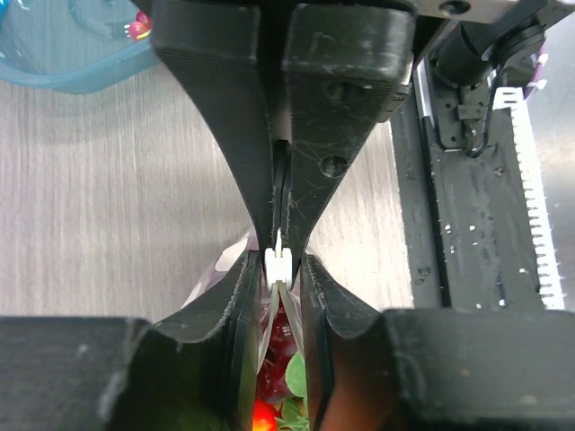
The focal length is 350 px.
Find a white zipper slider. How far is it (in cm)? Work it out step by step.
Location: (278, 260)
Edges: (278, 228), (278, 281)
Span in pixels = 281 - 228 = 53 px
Real span: about 2.0 cm
Depth = focal length * real span / span in pixels = 350 * 2.0 / 53 = 13.2 cm
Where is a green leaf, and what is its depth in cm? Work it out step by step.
Location: (296, 373)
Edges: (295, 355), (295, 395)
Span in pixels = 395 - 355 = 40 px
Real span: about 2.1 cm
Depth = focal length * real span / span in pixels = 350 * 2.1 / 40 = 18.4 cm
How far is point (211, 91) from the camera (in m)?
0.084
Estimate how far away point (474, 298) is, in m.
0.381
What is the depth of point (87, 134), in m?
0.376
